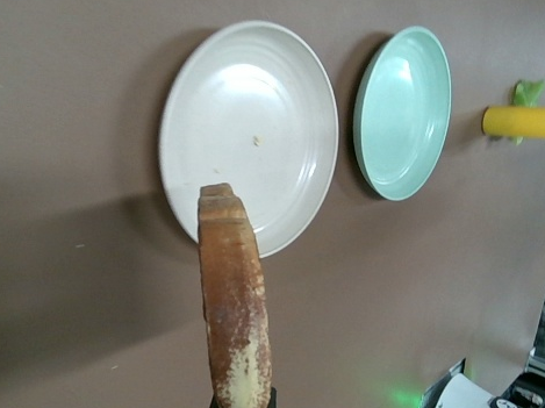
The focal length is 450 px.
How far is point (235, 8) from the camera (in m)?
0.367
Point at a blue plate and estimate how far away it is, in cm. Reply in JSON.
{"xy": [403, 99], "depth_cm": 56.0}
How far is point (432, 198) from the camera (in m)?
0.696
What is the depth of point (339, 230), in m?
0.543
